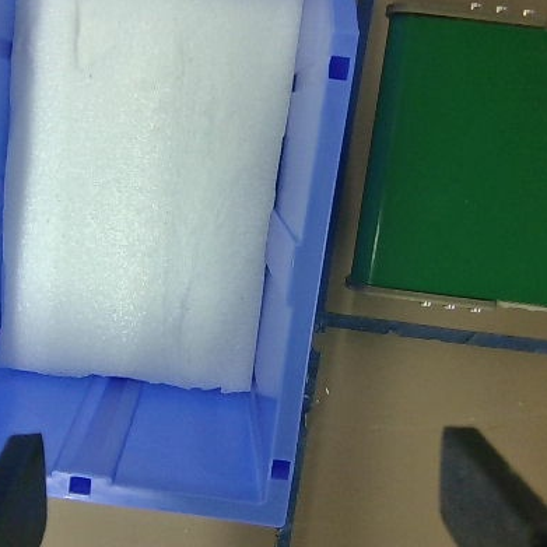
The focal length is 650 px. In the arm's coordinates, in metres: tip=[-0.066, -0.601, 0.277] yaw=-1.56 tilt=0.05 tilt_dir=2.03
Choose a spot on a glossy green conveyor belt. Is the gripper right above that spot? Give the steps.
Glossy green conveyor belt: pixel (491, 155)
Going straight down, the gripper lands at: (223, 253)
Offset right in the image ~ 0.149 m
Offset up in the image ~ 0.062 m
Image right, in the arm's axes = (cos(yaw), sin(yaw)) = (cos(-1.56), sin(-1.56)) = (0.011, -1.000)
Image up, in the arm's axes = (-sin(yaw), cos(yaw)) = (1.000, 0.011)
Move = offset right * image right + offset up * image up = 0.149 * (0.011, -1.000) + 0.062 * (1.000, 0.011) = (0.064, -0.148) m
Goal = tip + move = (-0.066, -0.601) + (0.064, -0.148) = (-0.002, -0.749) m
Distance to move = sqrt(0.064**2 + (-0.148)**2) = 0.161 m
Lined up (within 0.02 m)? 0.161 >= 0.02, so no
